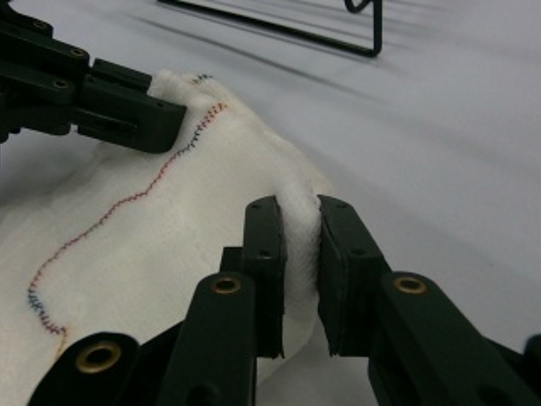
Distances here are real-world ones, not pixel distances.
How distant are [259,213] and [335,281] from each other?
2.6 centimetres

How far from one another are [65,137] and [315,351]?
19.2 centimetres

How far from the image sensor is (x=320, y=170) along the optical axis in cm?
16.1

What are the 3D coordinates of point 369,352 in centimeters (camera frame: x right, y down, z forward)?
(2.1, 3.2, 7.8)

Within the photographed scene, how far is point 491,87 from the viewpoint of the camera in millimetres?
166

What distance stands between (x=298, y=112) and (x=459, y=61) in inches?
3.20

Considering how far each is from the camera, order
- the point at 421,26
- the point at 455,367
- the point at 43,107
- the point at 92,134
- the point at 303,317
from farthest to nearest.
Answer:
1. the point at 421,26
2. the point at 92,134
3. the point at 43,107
4. the point at 303,317
5. the point at 455,367

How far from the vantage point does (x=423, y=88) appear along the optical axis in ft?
0.570

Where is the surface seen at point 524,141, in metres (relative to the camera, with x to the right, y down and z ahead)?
(0.101, -0.025, 0.147)

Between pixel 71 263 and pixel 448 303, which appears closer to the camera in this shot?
pixel 448 303

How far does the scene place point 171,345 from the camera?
64mm

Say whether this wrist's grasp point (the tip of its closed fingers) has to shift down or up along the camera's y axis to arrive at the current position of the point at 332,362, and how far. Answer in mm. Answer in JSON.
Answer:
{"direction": "down", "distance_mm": 44}

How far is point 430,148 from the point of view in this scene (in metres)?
0.154

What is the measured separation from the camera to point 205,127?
5.94 inches

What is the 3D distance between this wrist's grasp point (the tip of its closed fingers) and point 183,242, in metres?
0.039

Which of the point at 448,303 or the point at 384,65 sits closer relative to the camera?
the point at 448,303

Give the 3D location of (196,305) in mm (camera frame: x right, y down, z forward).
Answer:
(-13, 18, 63)

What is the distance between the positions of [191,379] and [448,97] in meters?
0.167

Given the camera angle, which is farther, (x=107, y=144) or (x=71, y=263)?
(x=107, y=144)

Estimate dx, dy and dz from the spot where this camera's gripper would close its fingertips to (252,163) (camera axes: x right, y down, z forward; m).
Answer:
(-0.013, -0.020, 0.012)

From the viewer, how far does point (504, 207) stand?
0.437 ft

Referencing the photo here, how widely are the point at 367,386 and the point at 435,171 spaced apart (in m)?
0.085

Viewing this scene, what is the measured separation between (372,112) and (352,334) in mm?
122

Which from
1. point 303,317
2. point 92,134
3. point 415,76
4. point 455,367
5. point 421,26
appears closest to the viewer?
point 455,367

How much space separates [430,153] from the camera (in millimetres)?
153

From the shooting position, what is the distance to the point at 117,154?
174 millimetres

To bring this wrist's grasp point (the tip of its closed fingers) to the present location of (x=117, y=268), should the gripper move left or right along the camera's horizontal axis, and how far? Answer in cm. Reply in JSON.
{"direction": "left", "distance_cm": 6.1}
